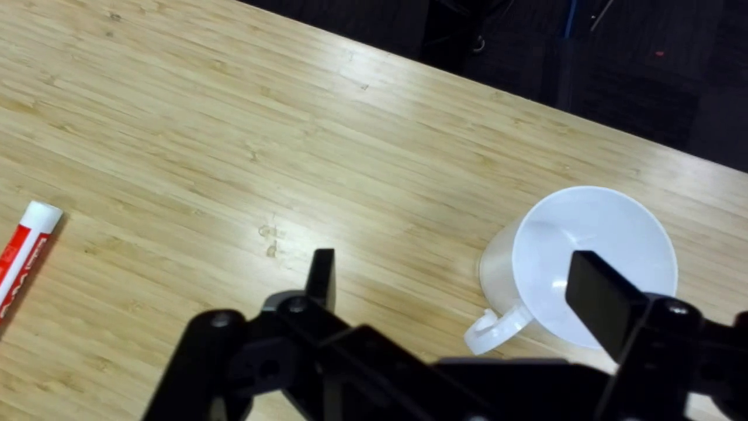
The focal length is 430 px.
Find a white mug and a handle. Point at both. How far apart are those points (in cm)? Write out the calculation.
White mug: at (588, 218), depth: about 20.9 cm
Handle: at (492, 329), depth: about 19.8 cm
Difference in the image plane: about 7.1 cm
Depth difference = 20.9 - 19.8 = 1.1 cm
Total distance = sqrt(difference in the image plane^2 + depth difference^2) = sqrt(7.1^2 + 1.1^2) = 7.2 cm
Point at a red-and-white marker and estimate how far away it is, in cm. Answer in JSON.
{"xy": [42, 215], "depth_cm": 27.9}
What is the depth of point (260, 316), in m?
0.120
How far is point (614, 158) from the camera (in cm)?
28.6
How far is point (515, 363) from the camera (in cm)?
9.7
